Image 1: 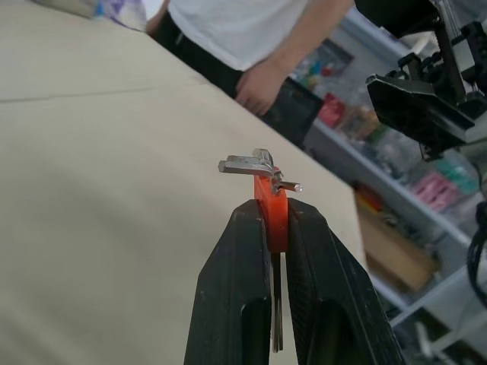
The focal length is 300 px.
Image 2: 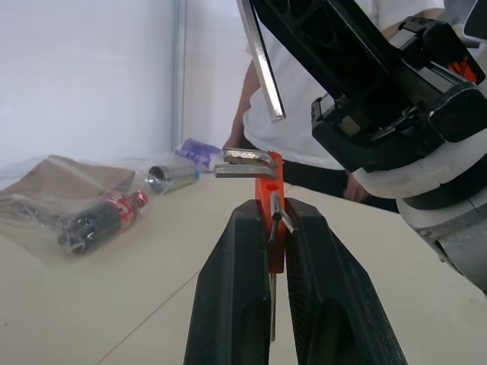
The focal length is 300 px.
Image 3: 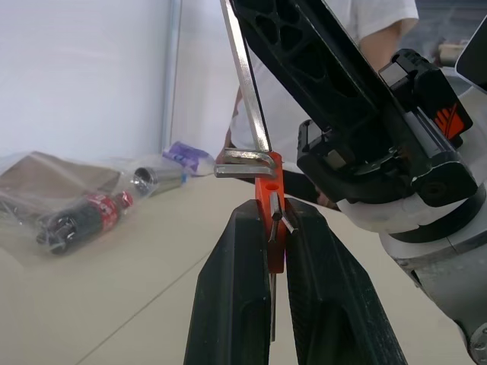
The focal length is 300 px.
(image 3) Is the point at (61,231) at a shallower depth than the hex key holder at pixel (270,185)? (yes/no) No.
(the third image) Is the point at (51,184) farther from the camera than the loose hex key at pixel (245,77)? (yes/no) Yes.
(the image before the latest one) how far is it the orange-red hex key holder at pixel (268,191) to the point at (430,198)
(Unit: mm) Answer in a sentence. Measured point to point, the orange-red hex key holder at pixel (268,191) and the point at (430,198) are 94 mm apart.
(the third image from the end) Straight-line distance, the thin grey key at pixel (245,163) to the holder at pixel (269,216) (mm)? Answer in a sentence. A string stretched from the thin grey key at pixel (245,163) to the holder at pixel (269,216) would measure 19 mm.
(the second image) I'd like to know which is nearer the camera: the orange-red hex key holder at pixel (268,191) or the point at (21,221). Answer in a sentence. When the orange-red hex key holder at pixel (268,191) and the point at (21,221) are compared by distance to the camera, the closer is the orange-red hex key holder at pixel (268,191).
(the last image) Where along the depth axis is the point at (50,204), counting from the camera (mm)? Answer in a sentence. Along the camera's viewing axis, the point at (50,204) is 429 mm out.
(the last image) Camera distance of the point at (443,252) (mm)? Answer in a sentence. From where the picture was taken, the point at (443,252) is about 141 mm away.
